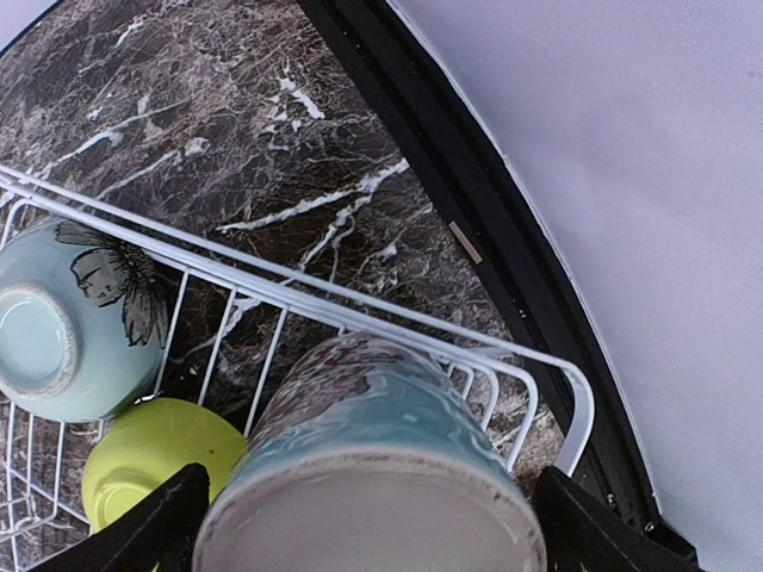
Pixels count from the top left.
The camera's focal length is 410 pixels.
Camera's-eye view: which sideways move, right or left, would carry the gripper clear of the mug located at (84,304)?
[a] left
[b] right
Answer: b
Suppose the image were accidentally flipped left-to-right. On which side of centre would the mug then be, right or left?
[a] left
[b] right
Answer: b
